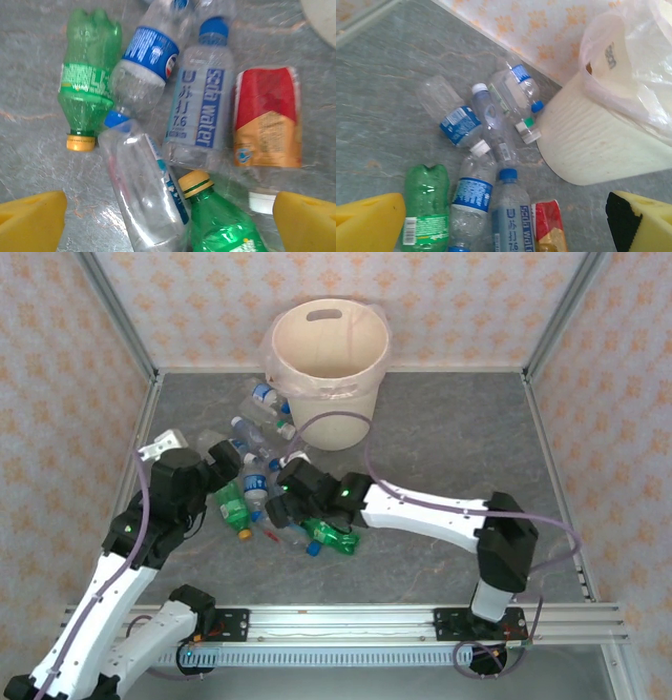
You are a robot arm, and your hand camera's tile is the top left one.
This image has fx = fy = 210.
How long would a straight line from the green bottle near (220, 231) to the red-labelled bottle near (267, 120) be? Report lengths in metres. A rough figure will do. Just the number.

0.10

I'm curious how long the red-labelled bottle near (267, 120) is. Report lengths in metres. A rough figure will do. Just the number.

0.13

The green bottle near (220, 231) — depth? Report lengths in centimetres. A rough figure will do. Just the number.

17

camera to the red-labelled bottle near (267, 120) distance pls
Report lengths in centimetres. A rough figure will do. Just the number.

18

